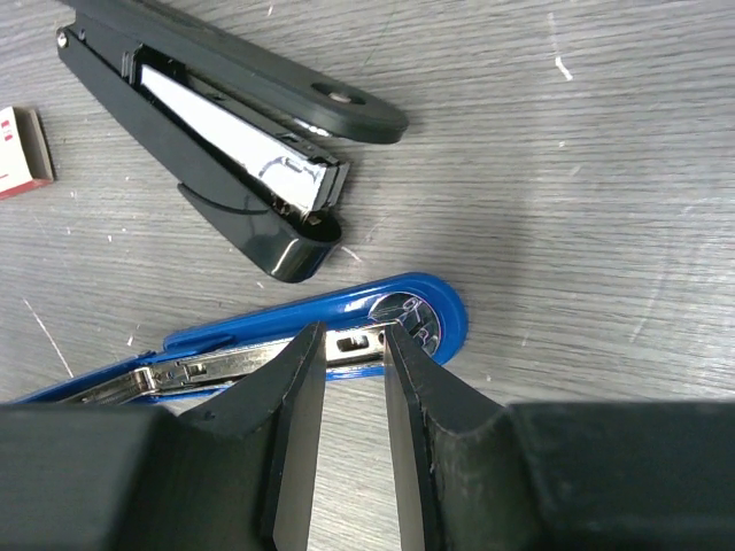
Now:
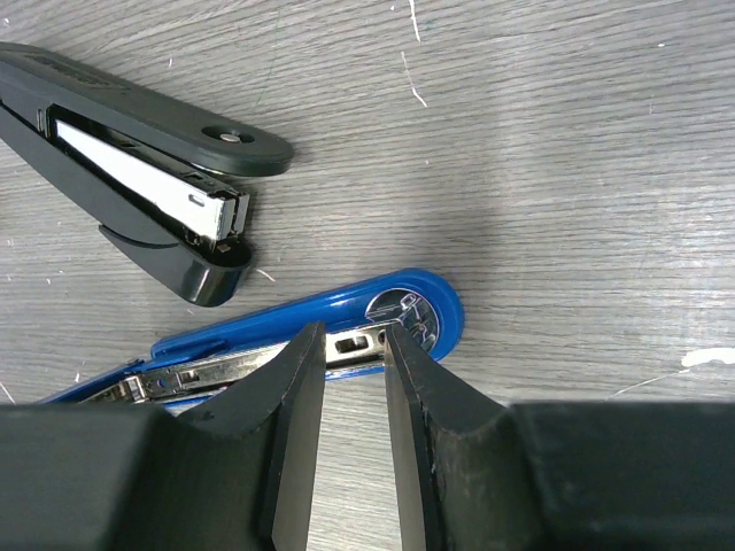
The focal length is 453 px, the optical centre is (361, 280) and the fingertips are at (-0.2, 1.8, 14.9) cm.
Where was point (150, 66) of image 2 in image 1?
[246, 13]
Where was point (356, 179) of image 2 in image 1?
[472, 157]
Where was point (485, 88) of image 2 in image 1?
[648, 63]
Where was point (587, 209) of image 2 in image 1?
out of view
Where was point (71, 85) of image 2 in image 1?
[168, 25]
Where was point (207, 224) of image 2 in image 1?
[303, 192]
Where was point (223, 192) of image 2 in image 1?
[321, 158]
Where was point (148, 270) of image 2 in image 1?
[228, 236]
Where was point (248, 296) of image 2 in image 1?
[329, 275]
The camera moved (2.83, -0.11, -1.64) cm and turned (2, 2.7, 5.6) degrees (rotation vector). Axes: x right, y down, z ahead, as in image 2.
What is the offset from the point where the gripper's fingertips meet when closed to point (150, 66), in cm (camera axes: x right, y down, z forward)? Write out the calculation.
Match in image 1: (246, 13)
Lens distortion: small
Without the rotation = (246, 13) rotated by (-2, -2.7, -5.6) degrees = (201, 44)
Shift in x = 201 - 150 = 51 px
Pixels from centre = 201 - 361 = -160 px
Depth = (focal length * move right - pixels from centre * move ahead) / shift = (453 * 2.83 - (-160) * (-1.64)) / 51 = (1281.99 - 262.4) / 51 = 1019.59 / 51 = 20.0 cm
Right of the camera: about -9.4 cm
Down from the camera: about -9.6 cm
From the fingertips = (right, down, depth) - fingertips = (-9.4, -9.6, 20.0) - (-0.2, 1.8, 14.9) = (-9.2, -11.4, 5.1) cm
Between the fingers? no
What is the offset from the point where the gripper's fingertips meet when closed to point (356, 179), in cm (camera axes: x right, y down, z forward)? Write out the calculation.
Match in image 1: (472, 157)
Lens distortion: small
Without the rotation = (472, 157) rotated by (-2, -2.7, -5.6) degrees = (437, 166)
Shift in x = 437 - 356 = 81 px
Pixels from centre = 437 - 361 = 76 px
Depth = (focal length * move right - pixels from centre * move ahead) / shift = (453 * 2.83 - 76 * (-1.64)) / 81 = (1281.99 - (-124.64)) / 81 = 1406.63 / 81 = 17.4 cm
Right of the camera = (x - centre x) * depth / focal length = (356 - 361) * 17.4 / 453 = -0.2 cm
Down from the camera = (y - centre y) * depth / focal length = (179 - 280) * 17.4 / 453 = -3.9 cm
From the fingertips = (right, down, depth) - fingertips = (-0.2, -3.9, 17.4) - (-0.2, 1.8, 14.9) = (0.0, -5.7, 2.5) cm
Between the fingers? no
